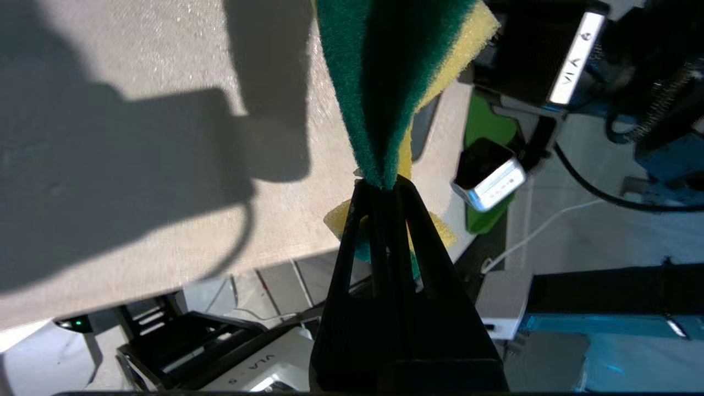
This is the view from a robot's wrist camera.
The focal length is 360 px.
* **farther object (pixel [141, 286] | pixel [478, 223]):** pixel [478, 223]
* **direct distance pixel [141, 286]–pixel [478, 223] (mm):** 789
